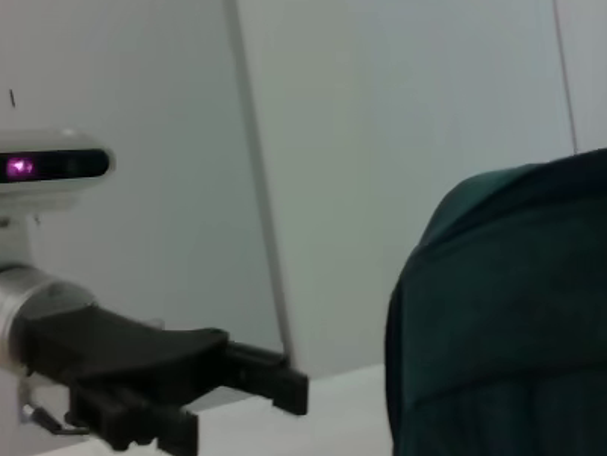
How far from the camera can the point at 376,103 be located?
1.13 metres

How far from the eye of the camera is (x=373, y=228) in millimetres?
1263

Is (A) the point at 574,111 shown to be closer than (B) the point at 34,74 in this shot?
Yes

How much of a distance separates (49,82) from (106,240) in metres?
0.28

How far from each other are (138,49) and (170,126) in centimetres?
13.9

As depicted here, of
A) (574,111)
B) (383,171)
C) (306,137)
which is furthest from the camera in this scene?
(306,137)

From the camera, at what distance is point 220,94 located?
1.60 metres

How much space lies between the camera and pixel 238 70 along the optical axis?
1605 millimetres

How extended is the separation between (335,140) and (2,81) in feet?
1.92

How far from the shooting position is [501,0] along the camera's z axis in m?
0.88

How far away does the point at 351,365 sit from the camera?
4.676 feet

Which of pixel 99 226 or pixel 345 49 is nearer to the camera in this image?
pixel 345 49

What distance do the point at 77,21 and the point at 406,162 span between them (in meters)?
0.72

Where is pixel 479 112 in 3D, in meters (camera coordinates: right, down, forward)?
(0.183, -0.120, 0.947)

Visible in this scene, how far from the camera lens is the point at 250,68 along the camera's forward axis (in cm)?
159.0

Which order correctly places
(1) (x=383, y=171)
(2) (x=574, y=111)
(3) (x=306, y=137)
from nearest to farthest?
1. (2) (x=574, y=111)
2. (1) (x=383, y=171)
3. (3) (x=306, y=137)

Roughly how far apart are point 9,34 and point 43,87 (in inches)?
3.83

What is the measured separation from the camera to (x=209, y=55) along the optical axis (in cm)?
159.8

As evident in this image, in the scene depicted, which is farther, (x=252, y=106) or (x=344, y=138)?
(x=252, y=106)

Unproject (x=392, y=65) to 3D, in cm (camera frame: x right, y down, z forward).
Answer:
(10.6, -19.2, 107.8)

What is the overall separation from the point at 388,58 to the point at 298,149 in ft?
1.26

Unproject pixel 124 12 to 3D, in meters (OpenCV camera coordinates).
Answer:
(-0.300, -0.362, 1.563)

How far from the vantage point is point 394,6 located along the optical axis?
1.05m
